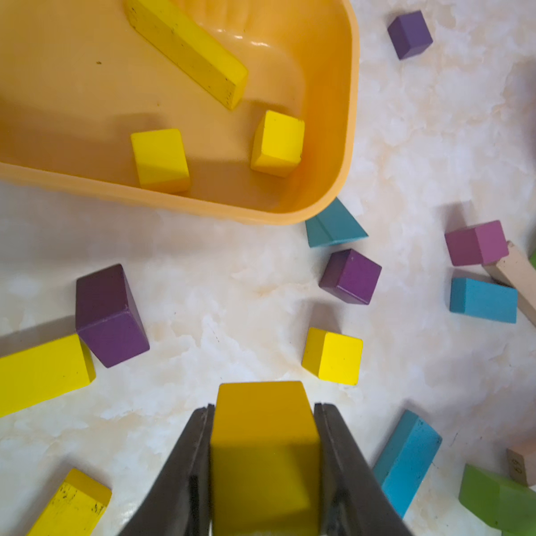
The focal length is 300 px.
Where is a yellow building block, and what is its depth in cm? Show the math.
Position in the image: (264, 443)
Edges: (210, 458), (320, 458)
Apparent span = 320 - 210 = 110 px
True span: about 2.8 cm
Distance from the camera = focal length * true span / apparent span = 300 * 2.8 / 110 = 7.6 cm
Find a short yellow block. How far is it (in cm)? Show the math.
Position in the image: (332, 350)
Edges: (305, 351), (360, 362)
Apparent span = sqrt((360 - 305)^2 + (362 - 351)^2) = 56 px
True span: about 3.9 cm
Distance from the camera = focal length * true span / apparent span = 300 * 3.9 / 56 = 20.9 cm
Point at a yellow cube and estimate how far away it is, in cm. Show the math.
Position in the image: (157, 146)
Edges: (136, 166), (184, 157)
Apparent span = sqrt((184 - 136)^2 + (166 - 157)^2) = 49 px
True span: about 2.9 cm
Distance from the camera = focal length * true span / apparent span = 300 * 2.9 / 49 = 17.8 cm
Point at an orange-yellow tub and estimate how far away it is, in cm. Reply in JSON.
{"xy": [14, 90], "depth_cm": 19.2}
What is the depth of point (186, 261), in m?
0.21
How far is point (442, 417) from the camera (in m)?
0.26
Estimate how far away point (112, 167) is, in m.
0.20
